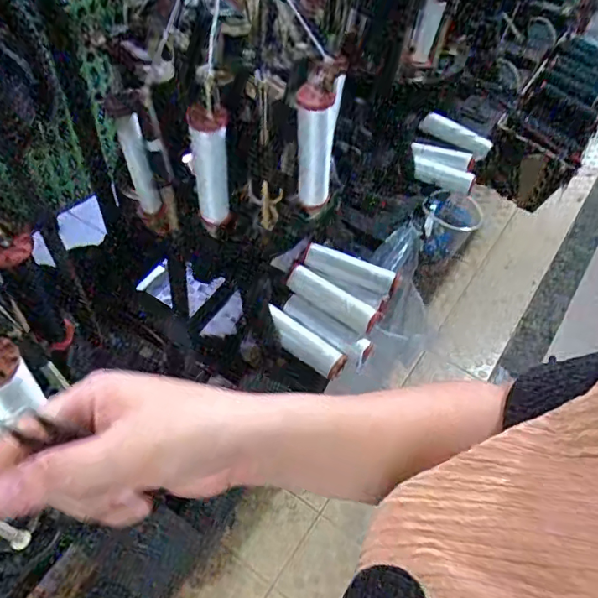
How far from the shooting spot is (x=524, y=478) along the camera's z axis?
24.6 cm

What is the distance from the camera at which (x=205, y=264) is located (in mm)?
691

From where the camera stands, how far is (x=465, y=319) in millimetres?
1586

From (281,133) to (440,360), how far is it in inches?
42.98

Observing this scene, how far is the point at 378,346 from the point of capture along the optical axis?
2.745 feet

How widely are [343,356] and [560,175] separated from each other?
657 millimetres

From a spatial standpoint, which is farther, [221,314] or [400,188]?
[400,188]

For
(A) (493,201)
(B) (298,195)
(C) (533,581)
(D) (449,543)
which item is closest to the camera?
(C) (533,581)

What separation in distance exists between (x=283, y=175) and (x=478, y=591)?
1.643 feet

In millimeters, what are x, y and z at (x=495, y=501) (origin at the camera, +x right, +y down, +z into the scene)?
(89, 91, 241)

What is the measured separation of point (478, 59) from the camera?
3.052 feet

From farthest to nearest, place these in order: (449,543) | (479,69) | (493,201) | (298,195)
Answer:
(493,201) > (479,69) > (298,195) > (449,543)

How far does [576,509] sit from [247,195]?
0.512 metres

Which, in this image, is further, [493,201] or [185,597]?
[493,201]

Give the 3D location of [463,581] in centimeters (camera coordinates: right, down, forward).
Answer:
(6.6, 11.4, 21.6)

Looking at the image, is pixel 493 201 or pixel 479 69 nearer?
pixel 479 69

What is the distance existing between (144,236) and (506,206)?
47.40 inches

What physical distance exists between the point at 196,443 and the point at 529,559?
151mm

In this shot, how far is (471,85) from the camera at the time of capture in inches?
37.64

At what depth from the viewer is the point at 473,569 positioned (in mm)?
219

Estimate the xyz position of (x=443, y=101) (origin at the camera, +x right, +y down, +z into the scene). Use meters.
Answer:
(0.257, -0.353, 0.936)

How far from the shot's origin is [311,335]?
0.788 metres

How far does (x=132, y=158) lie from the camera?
57.3 cm
